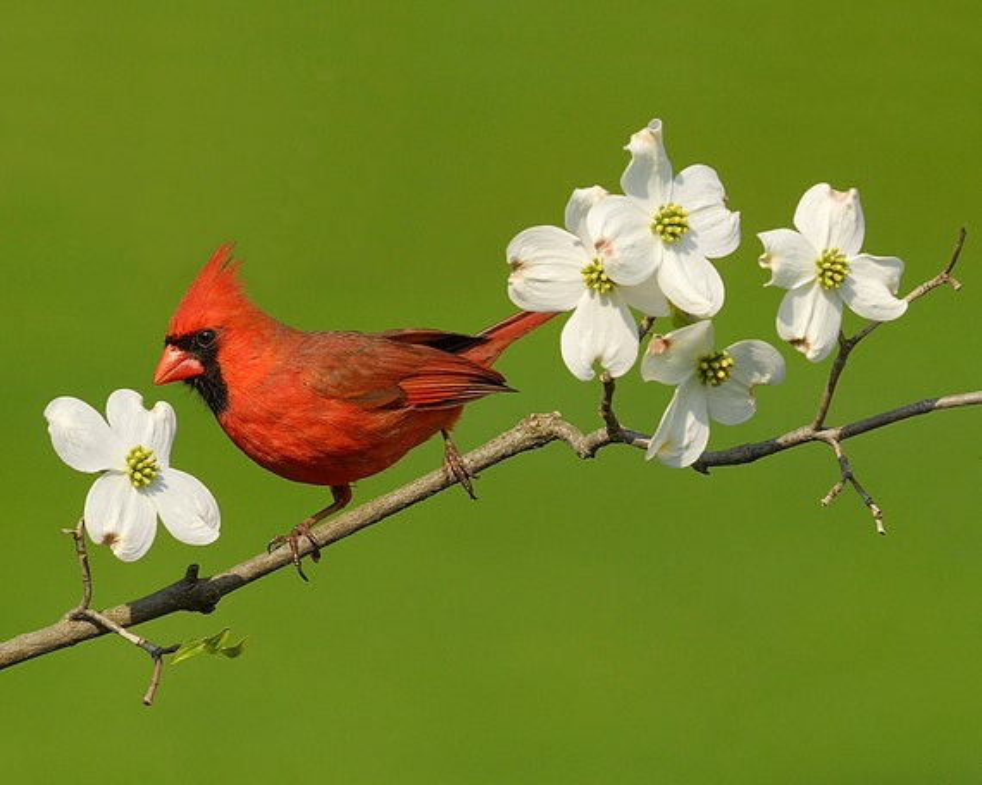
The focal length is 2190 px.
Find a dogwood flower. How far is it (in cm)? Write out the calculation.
Location: (584, 288)
Edge pixels: (546, 226), (629, 369)
Size in the image = sqrt((629 - 546)^2 + (369 - 226)^2) = 165 px
Physical size ≈ 6.6 cm
Depth = focal length * physical size / size in the image = 2190 * 6.6 / 165 = 87.6 cm
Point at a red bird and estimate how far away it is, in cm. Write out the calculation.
Location: (326, 384)
Edge pixels: (161, 360), (509, 388)
Size in the image = sqrt((509 - 161)^2 + (388 - 360)^2) = 349 px
Physical size ≈ 19.2 cm
Depth = focal length * physical size / size in the image = 2190 * 19.2 / 349 = 120.5 cm
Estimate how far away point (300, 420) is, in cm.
119.1
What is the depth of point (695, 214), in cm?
86.2
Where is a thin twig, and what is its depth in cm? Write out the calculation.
Location: (872, 326)
Edge pixels: (812, 426), (965, 233)
Size in the image = sqrt((965 - 812)^2 + (426 - 233)^2) = 246 px
Physical size ≈ 10.5 cm
Depth = focal length * physical size / size in the image = 2190 * 10.5 / 246 = 93.5 cm
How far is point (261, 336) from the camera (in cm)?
119.1
